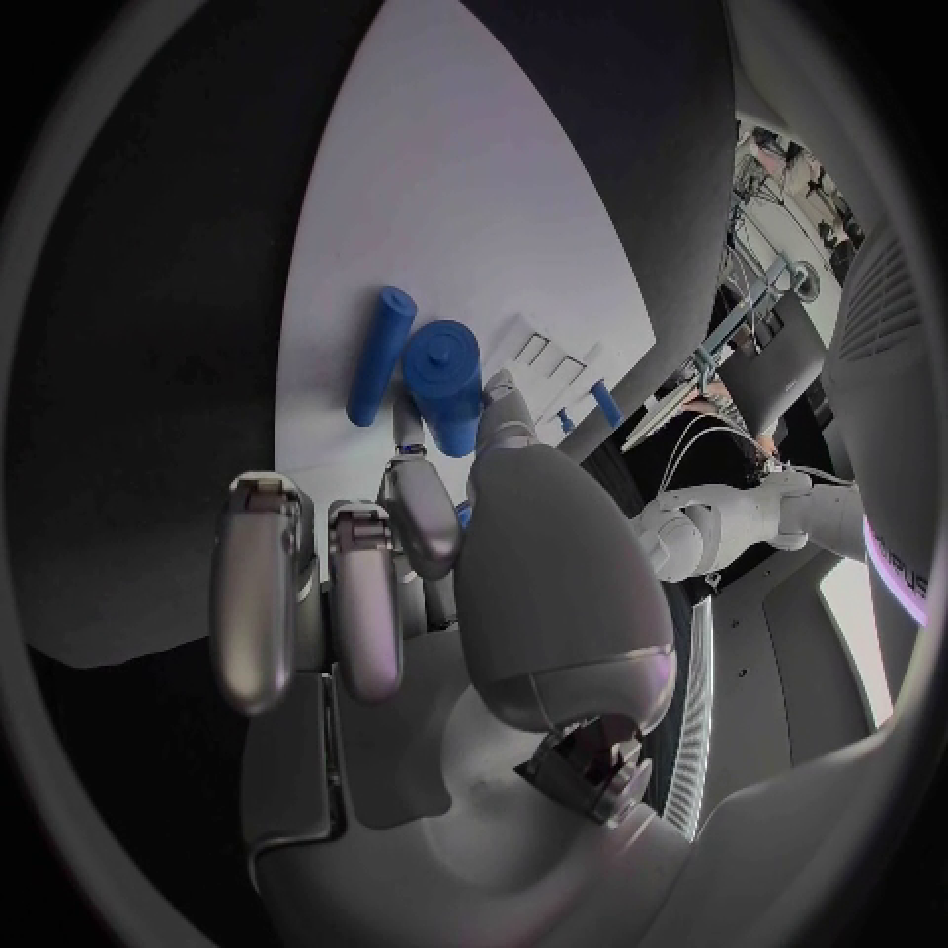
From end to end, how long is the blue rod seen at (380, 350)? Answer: 4.7 centimetres
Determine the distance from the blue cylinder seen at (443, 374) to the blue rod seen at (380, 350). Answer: 2.6 centimetres
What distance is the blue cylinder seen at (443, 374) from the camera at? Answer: 10.2 centimetres
